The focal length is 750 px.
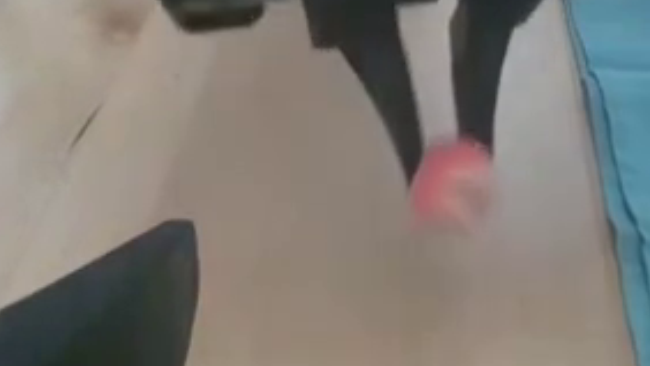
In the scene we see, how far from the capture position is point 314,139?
1.173ft

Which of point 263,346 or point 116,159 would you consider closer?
point 263,346

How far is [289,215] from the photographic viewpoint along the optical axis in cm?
32.6

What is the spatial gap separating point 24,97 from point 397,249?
0.21 metres

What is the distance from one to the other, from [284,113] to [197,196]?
0.214 feet

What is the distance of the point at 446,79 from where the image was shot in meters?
0.38

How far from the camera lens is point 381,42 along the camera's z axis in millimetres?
259

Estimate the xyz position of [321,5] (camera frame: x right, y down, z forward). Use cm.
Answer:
(-0.1, -6.1, 25.7)

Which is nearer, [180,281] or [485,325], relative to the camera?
[180,281]

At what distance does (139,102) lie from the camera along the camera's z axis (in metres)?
0.38

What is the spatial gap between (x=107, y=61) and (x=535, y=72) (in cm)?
22.9

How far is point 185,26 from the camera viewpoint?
0.26m

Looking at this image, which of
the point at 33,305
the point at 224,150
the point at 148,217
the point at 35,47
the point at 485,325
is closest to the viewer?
the point at 33,305

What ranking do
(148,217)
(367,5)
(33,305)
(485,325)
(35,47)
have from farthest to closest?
1. (35,47)
2. (148,217)
3. (485,325)
4. (367,5)
5. (33,305)

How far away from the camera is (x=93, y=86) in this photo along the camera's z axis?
15.56 inches

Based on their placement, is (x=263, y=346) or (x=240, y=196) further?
(x=240, y=196)

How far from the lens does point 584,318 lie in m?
0.28

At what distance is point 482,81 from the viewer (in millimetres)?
265

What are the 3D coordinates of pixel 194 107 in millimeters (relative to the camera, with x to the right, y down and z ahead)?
(-65, -39, 379)

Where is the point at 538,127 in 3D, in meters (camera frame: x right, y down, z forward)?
(0.103, -0.027, 0.355)

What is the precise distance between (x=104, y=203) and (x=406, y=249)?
0.13 metres

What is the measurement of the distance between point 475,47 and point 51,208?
19.7 centimetres

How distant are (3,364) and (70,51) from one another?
14.82 inches
